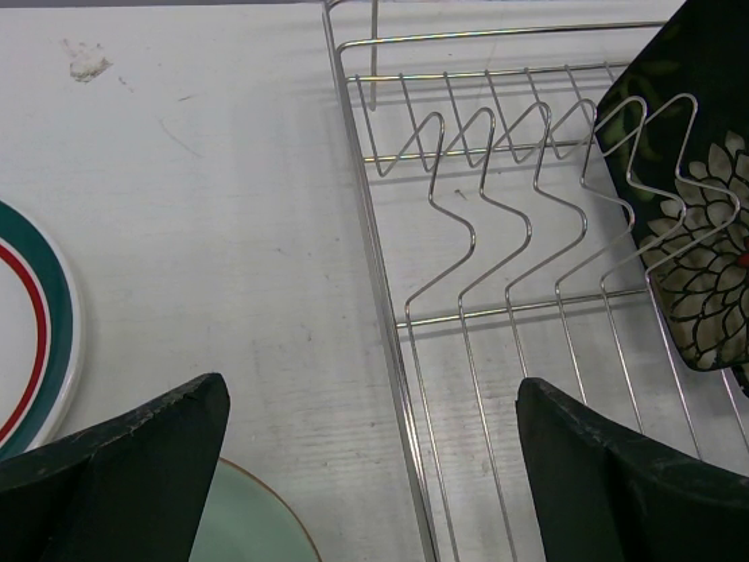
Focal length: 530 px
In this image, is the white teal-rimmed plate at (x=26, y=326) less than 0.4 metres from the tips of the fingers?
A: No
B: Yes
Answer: B
